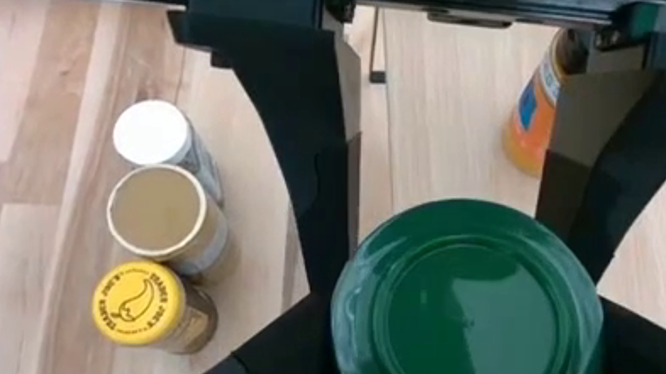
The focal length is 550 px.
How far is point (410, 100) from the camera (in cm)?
32.6
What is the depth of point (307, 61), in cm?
9.6
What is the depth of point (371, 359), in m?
0.084
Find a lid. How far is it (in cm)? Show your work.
Location: (468, 310)
Opposite edges: (334, 337), (599, 337)
Apparent size = 599 - 334 = 265 px
Real size: about 4.2 cm
Distance = focal length * real size / apparent size = 550 * 4.2 / 265 = 8.7 cm
